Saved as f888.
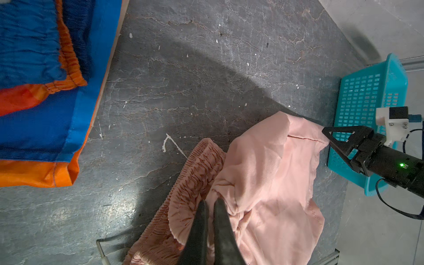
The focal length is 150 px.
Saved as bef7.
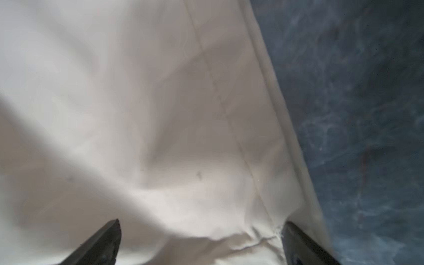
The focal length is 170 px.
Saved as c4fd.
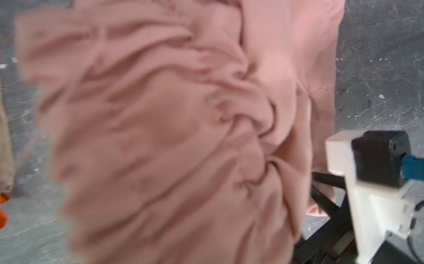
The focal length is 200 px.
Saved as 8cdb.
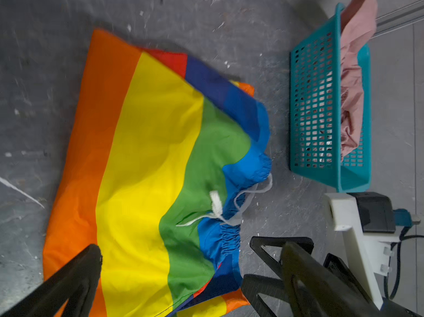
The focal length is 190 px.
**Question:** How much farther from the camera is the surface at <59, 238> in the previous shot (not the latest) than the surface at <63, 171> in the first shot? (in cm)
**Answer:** 14.4 cm

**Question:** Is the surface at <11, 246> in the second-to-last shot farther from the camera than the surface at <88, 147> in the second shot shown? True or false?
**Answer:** true

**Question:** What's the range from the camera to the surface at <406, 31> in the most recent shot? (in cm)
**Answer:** ~54.6 cm

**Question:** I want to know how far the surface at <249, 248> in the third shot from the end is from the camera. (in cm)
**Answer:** ~10.6 cm

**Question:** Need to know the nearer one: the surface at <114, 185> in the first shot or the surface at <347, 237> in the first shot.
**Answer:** the surface at <114, 185> in the first shot

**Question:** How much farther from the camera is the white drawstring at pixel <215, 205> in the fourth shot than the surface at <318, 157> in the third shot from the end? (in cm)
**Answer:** 11.5 cm

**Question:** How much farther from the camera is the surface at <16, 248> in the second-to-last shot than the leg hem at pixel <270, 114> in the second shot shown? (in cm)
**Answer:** 17.9 cm

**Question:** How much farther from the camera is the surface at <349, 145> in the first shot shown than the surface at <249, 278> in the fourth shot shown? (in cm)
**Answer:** 12.5 cm

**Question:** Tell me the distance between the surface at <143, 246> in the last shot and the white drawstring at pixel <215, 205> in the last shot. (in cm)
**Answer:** ~8.2 cm

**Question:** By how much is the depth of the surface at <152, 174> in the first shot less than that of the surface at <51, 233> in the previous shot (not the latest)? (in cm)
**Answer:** 6.0 cm

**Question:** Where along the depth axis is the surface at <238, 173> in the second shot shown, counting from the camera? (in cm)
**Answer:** ~9.8 cm

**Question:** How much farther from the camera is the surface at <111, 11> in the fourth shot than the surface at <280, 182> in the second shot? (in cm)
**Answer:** 9.1 cm

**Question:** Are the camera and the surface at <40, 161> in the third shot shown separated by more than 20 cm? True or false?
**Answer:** true

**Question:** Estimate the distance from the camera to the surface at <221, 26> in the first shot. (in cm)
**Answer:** ~23.9 cm

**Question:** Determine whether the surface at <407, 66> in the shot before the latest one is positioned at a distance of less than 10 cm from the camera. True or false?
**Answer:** false

